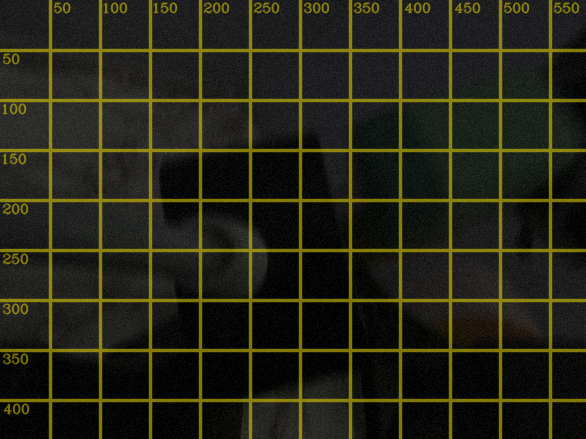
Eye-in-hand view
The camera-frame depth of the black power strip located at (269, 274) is 0.07 m.
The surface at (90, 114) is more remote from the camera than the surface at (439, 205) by 0.28 m.
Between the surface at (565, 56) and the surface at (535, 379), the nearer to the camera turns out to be the surface at (535, 379).
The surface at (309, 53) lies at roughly 0.68 m from the camera.
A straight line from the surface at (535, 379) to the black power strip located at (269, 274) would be 0.05 m long.
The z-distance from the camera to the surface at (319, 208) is 0.08 m.
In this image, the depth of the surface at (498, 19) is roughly 0.58 m.
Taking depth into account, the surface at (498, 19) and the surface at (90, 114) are 0.57 m apart.
